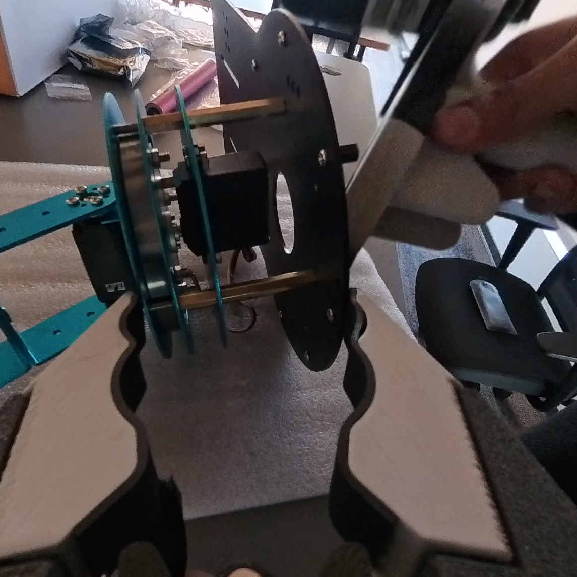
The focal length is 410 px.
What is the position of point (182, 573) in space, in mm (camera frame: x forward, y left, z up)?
(150, 44, -117)

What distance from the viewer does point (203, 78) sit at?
488 mm

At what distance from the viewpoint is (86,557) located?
0.056 m

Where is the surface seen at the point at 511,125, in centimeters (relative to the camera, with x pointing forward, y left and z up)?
(17.7, -8.5, 6.1)

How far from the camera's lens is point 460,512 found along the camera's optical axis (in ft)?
0.213

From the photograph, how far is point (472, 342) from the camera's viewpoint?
4.083ft

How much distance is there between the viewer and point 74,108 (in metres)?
0.398

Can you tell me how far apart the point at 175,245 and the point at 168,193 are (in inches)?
0.83

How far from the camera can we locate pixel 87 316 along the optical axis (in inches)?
7.19

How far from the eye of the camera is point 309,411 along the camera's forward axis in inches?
8.60

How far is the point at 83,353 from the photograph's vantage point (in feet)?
0.309

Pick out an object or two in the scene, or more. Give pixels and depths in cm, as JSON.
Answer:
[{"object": "teal discs", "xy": [143, 213], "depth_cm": 13.9}, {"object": "black base plate", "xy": [295, 182], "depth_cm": 16.8}, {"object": "foam sheet", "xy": [237, 412], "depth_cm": 20.7}]
